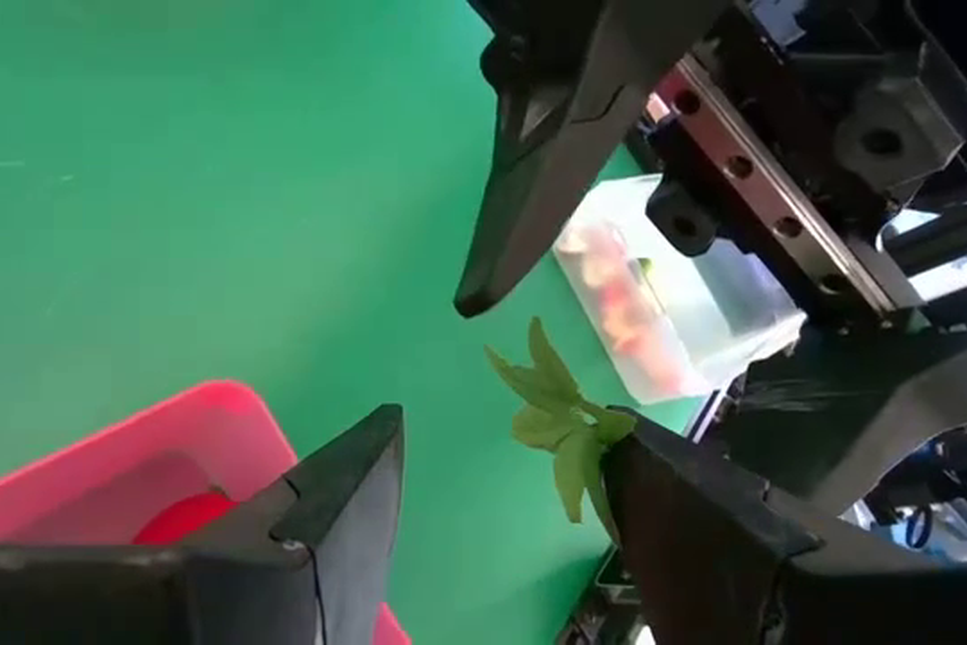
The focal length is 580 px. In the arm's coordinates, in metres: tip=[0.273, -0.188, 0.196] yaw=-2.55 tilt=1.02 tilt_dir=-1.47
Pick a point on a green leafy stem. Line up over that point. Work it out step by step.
Green leafy stem: at (563, 423)
Going straight down, the gripper lands at: (169, 553)
Error right in the image ≈ 0.013 m
Error up in the image ≈ 0.001 m
Image right, in the arm's axes = (cos(yaw), sin(yaw)) = (cos(-2.55), sin(-2.55)) = (-0.830, -0.558)
Image up, in the arm's axes = (-sin(yaw), cos(yaw)) = (0.558, -0.830)
Move = error right · image right + error up · image up = 0.013 · (-0.830, -0.558) + 0.001 · (0.558, -0.830) = (-0.010, -0.008) m
Goal = tip + move = (0.273, -0.188) + (-0.010, -0.008) = (0.263, -0.196) m
Distance to move = √((-0.010)² + (-0.008)²) = 0.013 m
Lined up already (within 0.02 m)? 0.013 < 0.02, so yes
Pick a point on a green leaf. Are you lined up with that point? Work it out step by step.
Green leaf: at (566, 387)
Going straight down, the gripper lands at: (169, 553)
Error right in the image ≈ 0.013 m
Error up in the image ≈ 0.008 m
Image right, in the arm's axes = (cos(yaw), sin(yaw)) = (cos(-2.55), sin(-2.55)) = (-0.830, -0.558)
Image up, in the arm's axes = (-sin(yaw), cos(yaw)) = (0.558, -0.830)
Move = error right · image right + error up · image up = 0.013 · (-0.830, -0.558) + 0.008 · (0.558, -0.830) = (-0.006, -0.014) m
Goal = tip + move = (0.273, -0.188) + (-0.006, -0.014) = (0.267, -0.202) m
Distance to move = √((-0.006)² + (-0.014)²) = 0.015 m
Lined up (within 0.02 m)? 0.015 < 0.02, so yes
